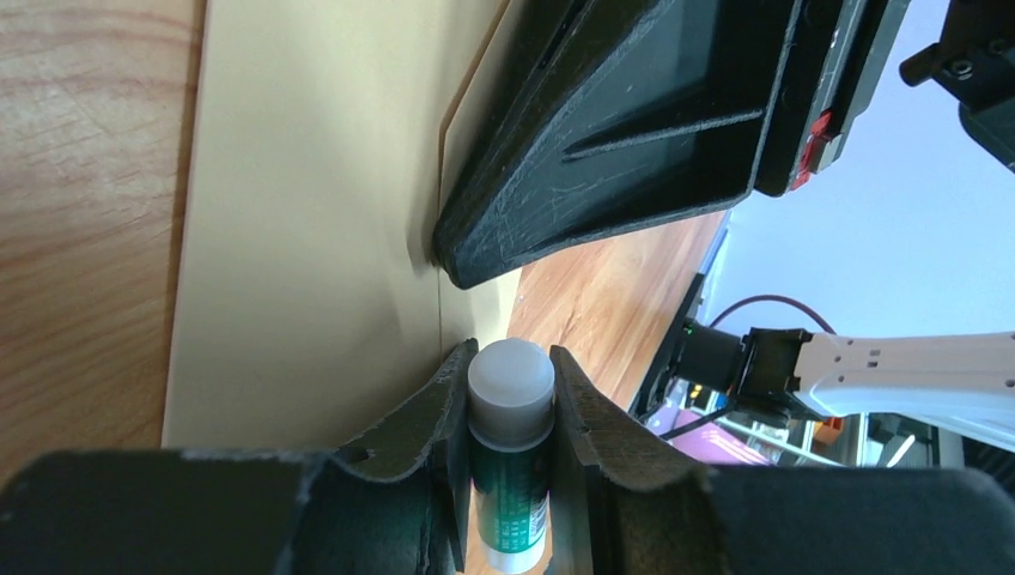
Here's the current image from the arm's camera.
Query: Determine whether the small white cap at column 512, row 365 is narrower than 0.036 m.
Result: yep
